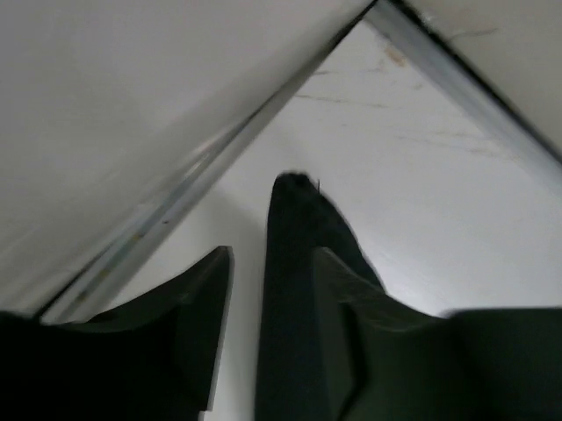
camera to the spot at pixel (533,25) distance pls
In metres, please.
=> 0.338m
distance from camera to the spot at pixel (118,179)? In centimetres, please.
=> 28.4cm
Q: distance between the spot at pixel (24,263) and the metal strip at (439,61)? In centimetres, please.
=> 47.3cm
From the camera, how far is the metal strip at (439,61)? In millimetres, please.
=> 411mm
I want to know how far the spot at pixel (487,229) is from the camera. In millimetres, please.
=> 393mm
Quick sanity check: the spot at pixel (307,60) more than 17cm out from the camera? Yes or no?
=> yes
